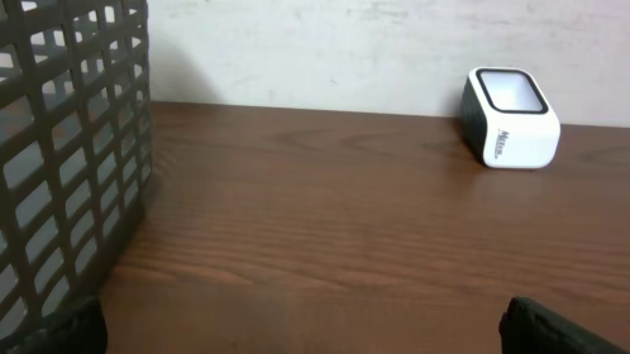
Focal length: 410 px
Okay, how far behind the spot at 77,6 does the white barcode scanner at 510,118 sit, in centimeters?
26.2cm
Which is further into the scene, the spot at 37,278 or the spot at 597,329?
the spot at 597,329
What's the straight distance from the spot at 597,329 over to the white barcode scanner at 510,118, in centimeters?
24.6cm
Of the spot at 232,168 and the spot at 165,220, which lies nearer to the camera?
the spot at 165,220
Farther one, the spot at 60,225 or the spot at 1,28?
the spot at 60,225
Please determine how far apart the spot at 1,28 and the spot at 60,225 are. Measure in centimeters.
11.0cm
